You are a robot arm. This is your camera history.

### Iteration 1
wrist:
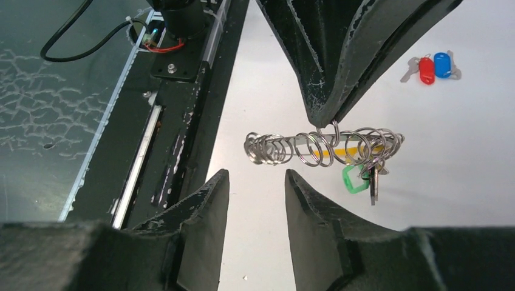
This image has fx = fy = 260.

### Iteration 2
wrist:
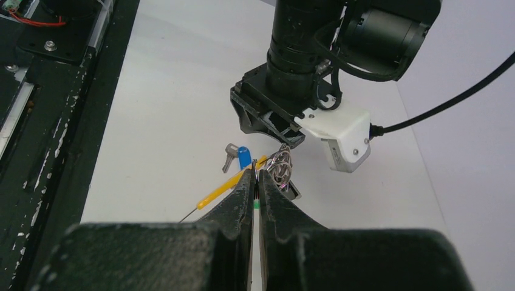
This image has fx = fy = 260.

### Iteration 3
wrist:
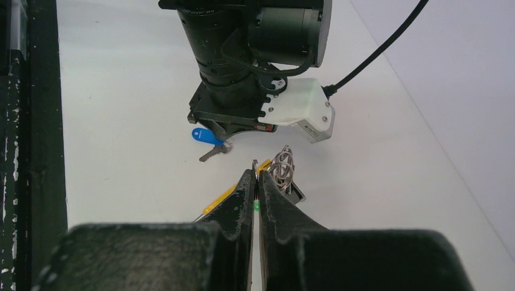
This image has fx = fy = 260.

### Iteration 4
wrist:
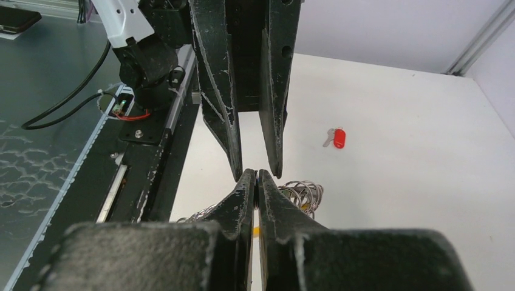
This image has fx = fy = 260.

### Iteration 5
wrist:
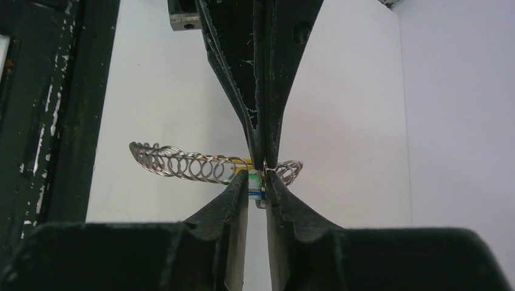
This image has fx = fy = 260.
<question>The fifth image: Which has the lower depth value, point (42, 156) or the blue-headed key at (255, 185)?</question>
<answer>the blue-headed key at (255, 185)</answer>
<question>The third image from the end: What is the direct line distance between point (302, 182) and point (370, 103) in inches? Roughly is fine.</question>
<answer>11 inches</answer>
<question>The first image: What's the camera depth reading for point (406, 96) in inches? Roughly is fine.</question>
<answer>15 inches</answer>
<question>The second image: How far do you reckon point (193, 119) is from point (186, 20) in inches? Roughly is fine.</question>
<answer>9 inches</answer>
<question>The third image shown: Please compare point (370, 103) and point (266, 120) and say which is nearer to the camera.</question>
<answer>point (266, 120)</answer>
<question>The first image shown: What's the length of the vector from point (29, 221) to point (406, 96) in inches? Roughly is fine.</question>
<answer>20 inches</answer>
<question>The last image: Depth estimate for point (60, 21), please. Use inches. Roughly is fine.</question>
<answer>11 inches</answer>
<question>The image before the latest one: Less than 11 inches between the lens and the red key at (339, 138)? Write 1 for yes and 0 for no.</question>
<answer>0</answer>
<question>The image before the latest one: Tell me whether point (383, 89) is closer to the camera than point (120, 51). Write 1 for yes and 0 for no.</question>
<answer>0</answer>
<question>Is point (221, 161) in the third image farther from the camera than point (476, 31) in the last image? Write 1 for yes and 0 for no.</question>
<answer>0</answer>
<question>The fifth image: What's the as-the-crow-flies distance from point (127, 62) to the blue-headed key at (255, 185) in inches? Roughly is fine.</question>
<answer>11 inches</answer>
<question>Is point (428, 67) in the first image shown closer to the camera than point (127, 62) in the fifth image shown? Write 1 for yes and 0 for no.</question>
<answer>0</answer>
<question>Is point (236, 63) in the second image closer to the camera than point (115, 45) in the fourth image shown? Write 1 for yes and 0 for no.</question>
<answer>0</answer>
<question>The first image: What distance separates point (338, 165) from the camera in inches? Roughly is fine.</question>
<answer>13 inches</answer>
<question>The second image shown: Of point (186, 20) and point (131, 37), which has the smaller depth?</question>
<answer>point (131, 37)</answer>
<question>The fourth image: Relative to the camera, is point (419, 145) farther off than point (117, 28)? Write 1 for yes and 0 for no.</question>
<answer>1</answer>
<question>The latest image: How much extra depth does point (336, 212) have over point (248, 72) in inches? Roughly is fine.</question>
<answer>15 inches</answer>
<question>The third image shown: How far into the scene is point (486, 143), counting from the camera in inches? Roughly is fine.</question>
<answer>20 inches</answer>
